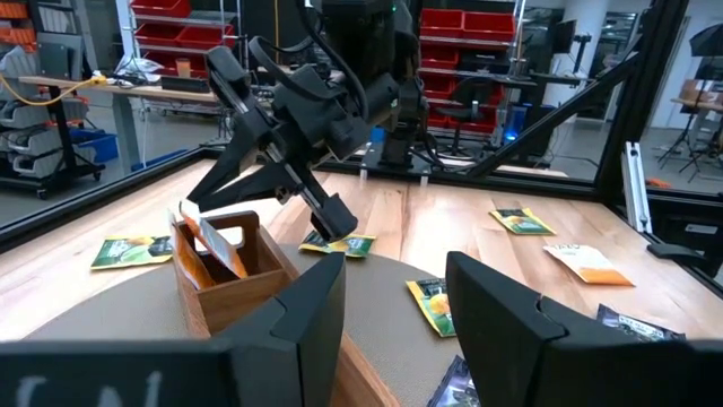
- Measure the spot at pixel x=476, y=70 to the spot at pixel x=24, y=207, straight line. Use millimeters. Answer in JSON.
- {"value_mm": 3755}
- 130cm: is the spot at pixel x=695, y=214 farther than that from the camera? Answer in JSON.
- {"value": false}
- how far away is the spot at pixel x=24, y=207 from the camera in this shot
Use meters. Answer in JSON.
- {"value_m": 2.187}
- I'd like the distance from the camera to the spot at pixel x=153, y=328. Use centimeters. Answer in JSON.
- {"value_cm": 27.8}
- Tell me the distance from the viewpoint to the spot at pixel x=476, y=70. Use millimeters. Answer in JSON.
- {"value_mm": 3657}
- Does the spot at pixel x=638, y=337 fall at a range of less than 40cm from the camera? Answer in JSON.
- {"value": true}
